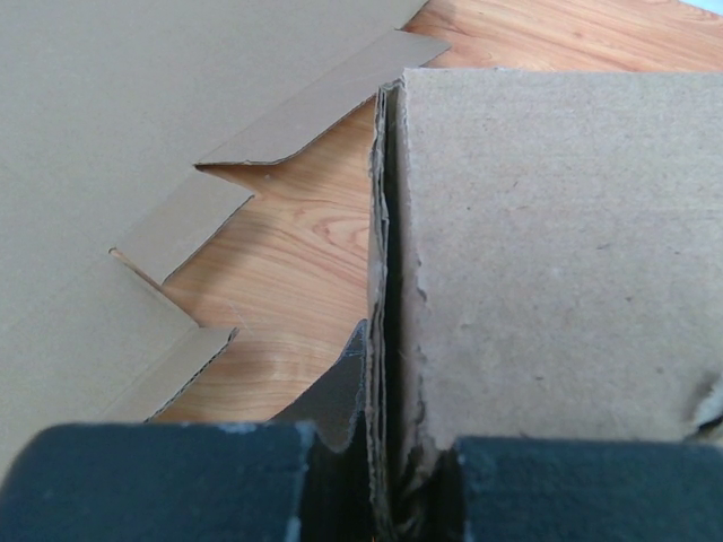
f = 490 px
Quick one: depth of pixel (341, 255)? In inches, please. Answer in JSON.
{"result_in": 10.1}

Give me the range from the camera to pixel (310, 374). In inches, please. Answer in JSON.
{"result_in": 9.0}

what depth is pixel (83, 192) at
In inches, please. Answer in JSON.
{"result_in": 9.7}

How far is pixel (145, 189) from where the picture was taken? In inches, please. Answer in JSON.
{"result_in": 9.9}

